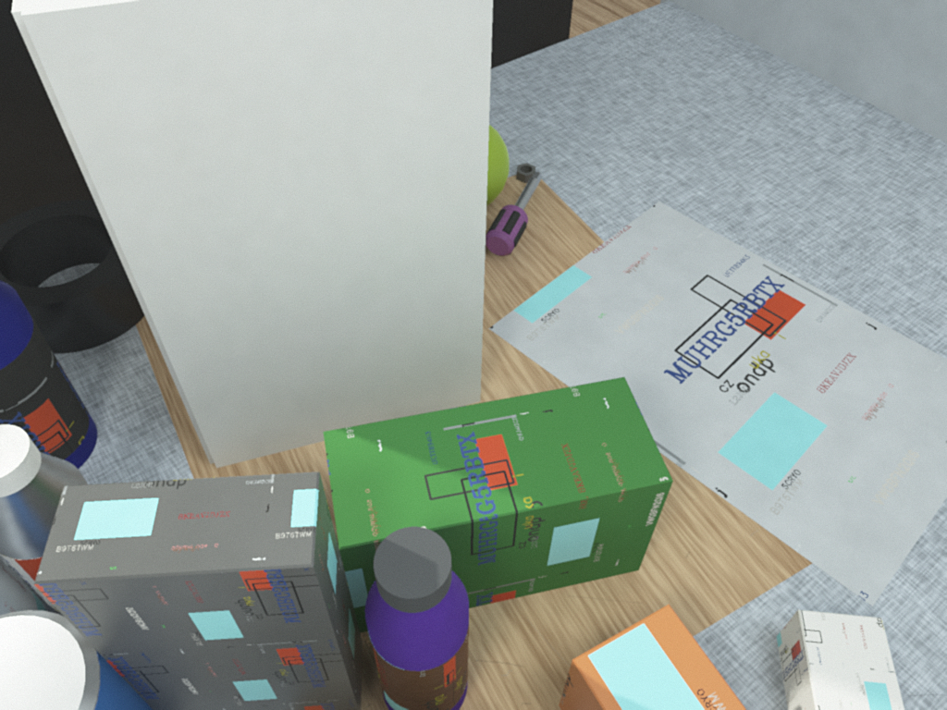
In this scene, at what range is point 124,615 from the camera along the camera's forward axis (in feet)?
0.940

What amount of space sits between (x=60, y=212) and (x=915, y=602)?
0.618 metres

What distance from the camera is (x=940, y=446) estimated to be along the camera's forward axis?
51.0cm

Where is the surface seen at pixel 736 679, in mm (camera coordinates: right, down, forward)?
(138, 170, 412)

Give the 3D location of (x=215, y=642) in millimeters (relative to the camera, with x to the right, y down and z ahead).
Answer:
(-103, 114, 312)

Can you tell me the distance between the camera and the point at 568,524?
1.266ft

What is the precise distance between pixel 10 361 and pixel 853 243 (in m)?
0.605

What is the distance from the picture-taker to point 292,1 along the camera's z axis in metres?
0.299

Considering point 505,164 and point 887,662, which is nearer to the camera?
point 887,662

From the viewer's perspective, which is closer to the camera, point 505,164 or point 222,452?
point 222,452

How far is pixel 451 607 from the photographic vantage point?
318 mm

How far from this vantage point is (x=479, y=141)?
1.225 ft

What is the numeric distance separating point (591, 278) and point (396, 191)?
10.36 inches

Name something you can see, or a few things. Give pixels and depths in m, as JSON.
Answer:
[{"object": "box", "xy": [504, 490], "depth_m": 0.372}]

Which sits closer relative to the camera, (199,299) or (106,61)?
(106,61)

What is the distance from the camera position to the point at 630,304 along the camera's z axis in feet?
1.937

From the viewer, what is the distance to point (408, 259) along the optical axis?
1.359 feet

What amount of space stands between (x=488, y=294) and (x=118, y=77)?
1.104 ft
